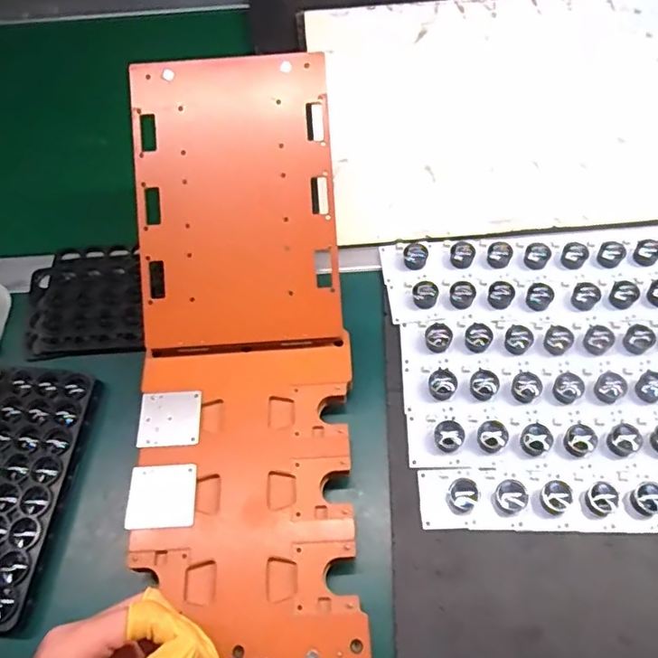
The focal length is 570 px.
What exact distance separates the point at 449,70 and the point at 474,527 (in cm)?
51.1

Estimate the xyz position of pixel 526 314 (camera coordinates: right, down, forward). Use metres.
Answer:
(0.176, -0.013, 0.507)

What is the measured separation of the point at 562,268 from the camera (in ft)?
1.719

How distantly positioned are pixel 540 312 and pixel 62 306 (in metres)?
0.437

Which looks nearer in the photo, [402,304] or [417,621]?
[417,621]

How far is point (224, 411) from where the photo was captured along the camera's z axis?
450mm

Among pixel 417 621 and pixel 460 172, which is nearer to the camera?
pixel 417 621

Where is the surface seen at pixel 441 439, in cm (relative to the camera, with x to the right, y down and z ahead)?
(9.0, 8.8, 45.4)

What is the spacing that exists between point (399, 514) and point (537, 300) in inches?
8.67

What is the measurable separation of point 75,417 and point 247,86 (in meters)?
0.305

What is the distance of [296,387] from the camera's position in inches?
17.89

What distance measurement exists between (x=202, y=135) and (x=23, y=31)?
586mm

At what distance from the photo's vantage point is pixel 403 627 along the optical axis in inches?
15.65

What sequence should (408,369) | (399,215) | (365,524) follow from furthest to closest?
1. (399,215)
2. (408,369)
3. (365,524)

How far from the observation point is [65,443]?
45.2 centimetres

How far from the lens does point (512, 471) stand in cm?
44.0

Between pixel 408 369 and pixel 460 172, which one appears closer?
pixel 408 369

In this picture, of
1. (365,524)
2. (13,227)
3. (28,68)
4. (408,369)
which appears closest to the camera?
(365,524)

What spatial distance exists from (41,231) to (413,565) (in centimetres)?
103.6

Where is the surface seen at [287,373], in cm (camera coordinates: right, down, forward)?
(-3.3, 3.6, 45.7)

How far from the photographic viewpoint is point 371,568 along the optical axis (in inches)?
16.52

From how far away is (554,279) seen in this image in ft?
1.714

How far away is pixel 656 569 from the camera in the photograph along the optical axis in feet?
1.329
